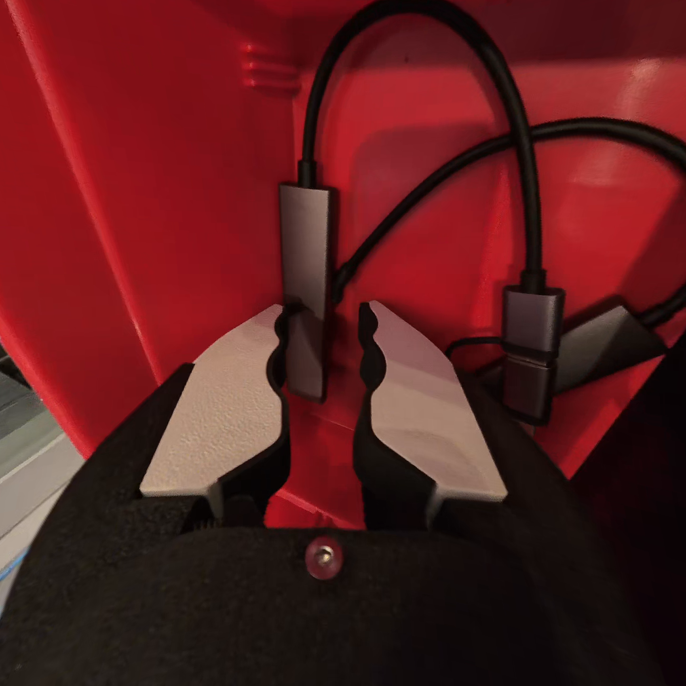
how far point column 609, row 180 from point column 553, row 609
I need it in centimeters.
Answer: 10.3 cm.
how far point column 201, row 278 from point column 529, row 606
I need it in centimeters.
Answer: 10.6 cm.
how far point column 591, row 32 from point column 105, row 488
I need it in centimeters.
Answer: 14.6 cm.
